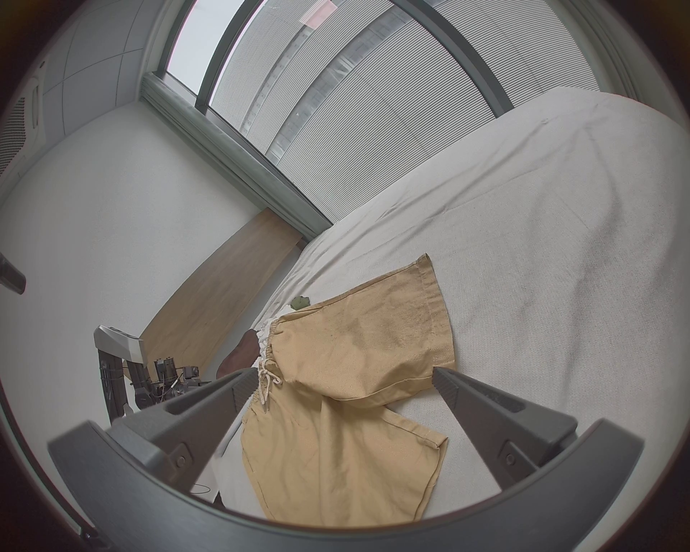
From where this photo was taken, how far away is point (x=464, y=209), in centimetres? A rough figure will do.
33 centimetres

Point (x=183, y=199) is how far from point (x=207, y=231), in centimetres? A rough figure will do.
33 centimetres

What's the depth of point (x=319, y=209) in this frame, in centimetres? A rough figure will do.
142 centimetres

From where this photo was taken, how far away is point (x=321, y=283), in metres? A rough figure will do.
0.66 metres

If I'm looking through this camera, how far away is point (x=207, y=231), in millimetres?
1110 millimetres

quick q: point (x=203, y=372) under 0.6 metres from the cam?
No

